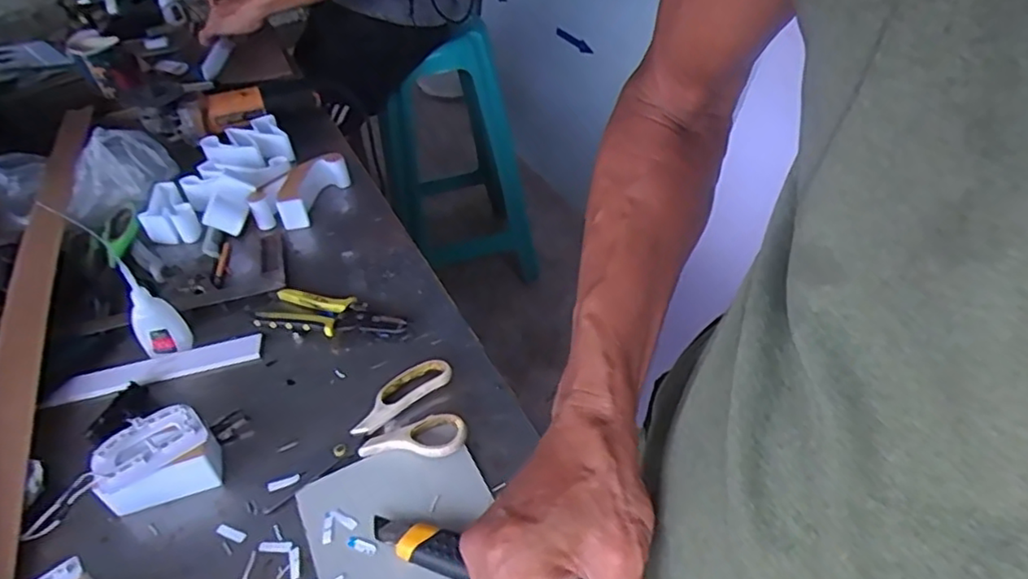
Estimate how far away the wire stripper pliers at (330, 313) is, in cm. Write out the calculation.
Opposite edges: (253, 312), (406, 332)
True size across the view ≈ 16.1 cm
Apparent size = sqrt((406 - 253)^2 + (332 - 312)^2) = 154 px
Focal length ≈ 640 px
Depth = focal length * true size / apparent size = 640 * 16.1 / 154 = 66.9 cm
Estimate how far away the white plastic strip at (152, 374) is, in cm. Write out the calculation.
Opposite edges: (47, 397), (261, 347)
True size across the view ≈ 21.7 cm
Apparent size = sqrt((261 - 47)^2 + (397 - 347)^2) = 220 px
Depth = focal length * true size / apparent size = 640 * 21.7 / 220 = 63.1 cm
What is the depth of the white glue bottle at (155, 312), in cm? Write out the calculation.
Opposite edges: (118, 260), (187, 350)
True size across the view ≈ 11.2 cm
Apparent size = sqrt((187 - 118)^2 + (350 - 260)^2) = 113 px
Depth = focal length * true size / apparent size = 640 * 11.2 / 113 = 63.4 cm
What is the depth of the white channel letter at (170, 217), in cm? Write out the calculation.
Opposite edges: (157, 183), (191, 243)
True size across the view ≈ 8.9 cm
Apparent size = sqrt((191 - 157)^2 + (243 - 183)^2) = 69 px
Depth = focal length * true size / apparent size = 640 * 8.9 / 69 = 82.6 cm
